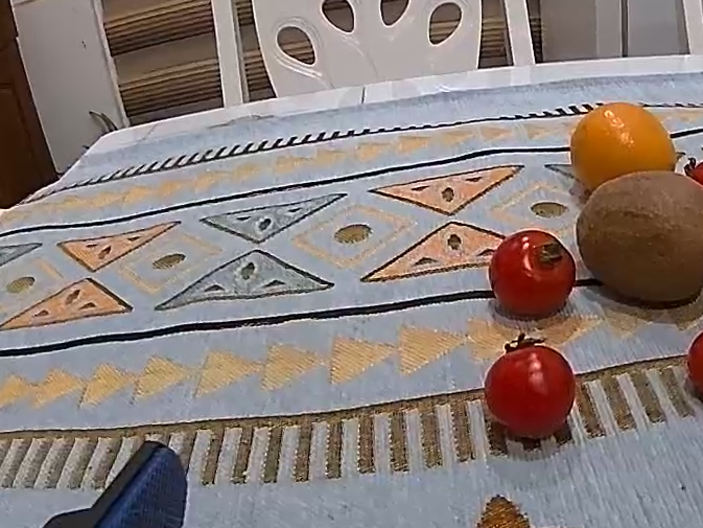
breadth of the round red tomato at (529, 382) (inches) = 1.1
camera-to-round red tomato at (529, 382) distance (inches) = 7.6
